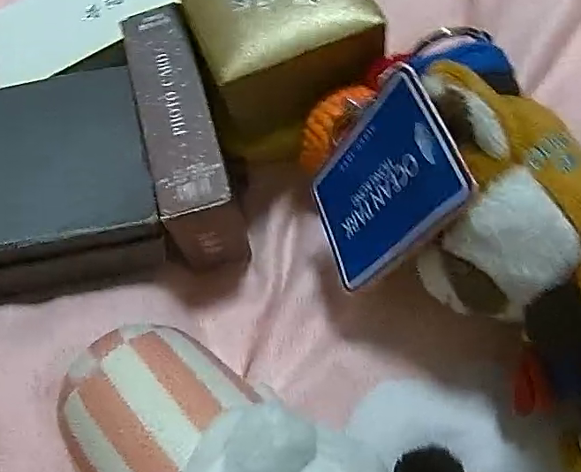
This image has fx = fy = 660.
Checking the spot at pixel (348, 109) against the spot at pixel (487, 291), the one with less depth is the spot at pixel (487, 291).
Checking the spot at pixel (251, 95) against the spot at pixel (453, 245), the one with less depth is the spot at pixel (453, 245).
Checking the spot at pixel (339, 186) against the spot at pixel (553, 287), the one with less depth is the spot at pixel (553, 287).
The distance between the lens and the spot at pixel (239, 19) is 21.1 cm.
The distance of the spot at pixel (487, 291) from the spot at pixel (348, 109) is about 7.0 cm.
